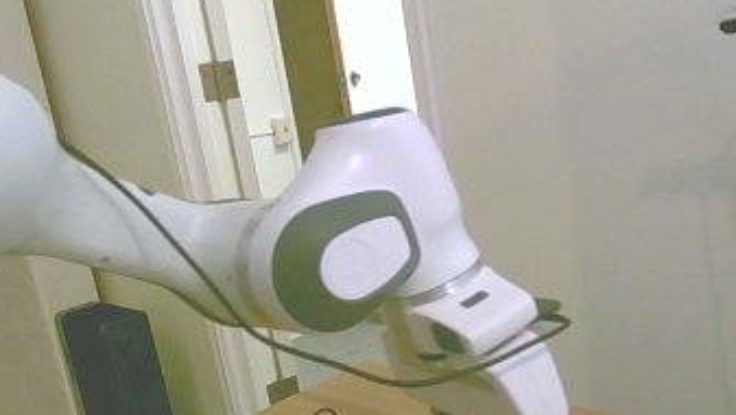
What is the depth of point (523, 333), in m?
0.614
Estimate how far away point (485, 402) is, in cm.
64.3
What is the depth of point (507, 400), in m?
0.613
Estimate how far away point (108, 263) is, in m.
0.568
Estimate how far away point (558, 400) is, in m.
0.614
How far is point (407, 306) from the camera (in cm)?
62.4
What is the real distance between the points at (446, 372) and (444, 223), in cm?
12.9
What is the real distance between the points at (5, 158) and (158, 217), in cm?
17.4
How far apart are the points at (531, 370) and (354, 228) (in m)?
0.160
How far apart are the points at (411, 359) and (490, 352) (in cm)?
13.7
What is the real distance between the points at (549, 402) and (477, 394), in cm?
6.4
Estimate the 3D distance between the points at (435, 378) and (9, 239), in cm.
33.9
